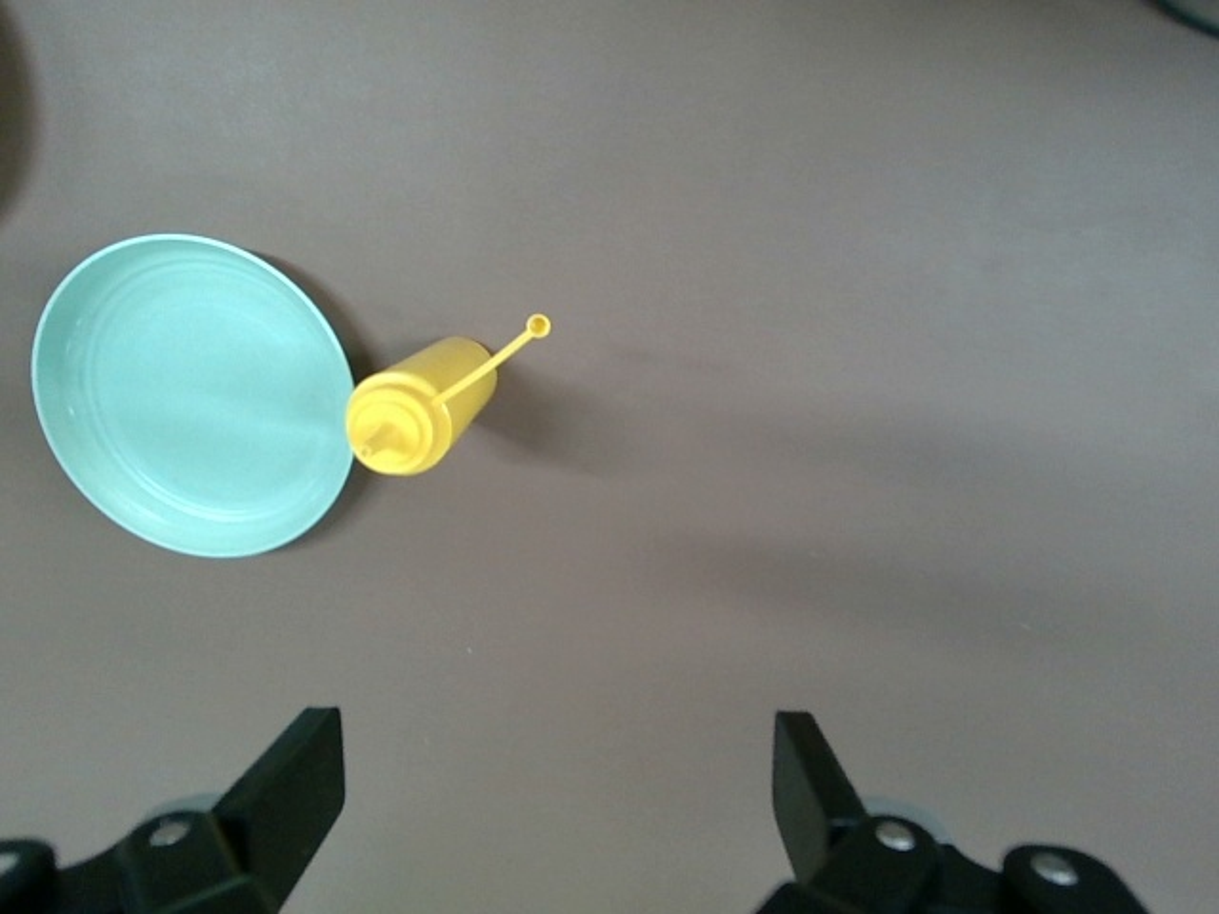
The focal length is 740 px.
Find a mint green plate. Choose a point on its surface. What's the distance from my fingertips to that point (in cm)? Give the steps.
Where the fingertips would meet: pixel (565, 728), depth ≈ 16.4 cm
Mint green plate: pixel (193, 379), depth ≈ 46.0 cm
Forward = object depth − fingertip depth = 46.0 − 16.4 = 29.6 cm
Right of the fingertips ≈ -25.3 cm
Down from the fingertips ≈ -11.0 cm
Distance = √(forward² + right² + down²) = √(29.6² + (-25.3)² + (-11.0)²) = 40.5 cm
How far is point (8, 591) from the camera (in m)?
0.51
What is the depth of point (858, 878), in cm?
9.5
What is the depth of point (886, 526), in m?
0.48
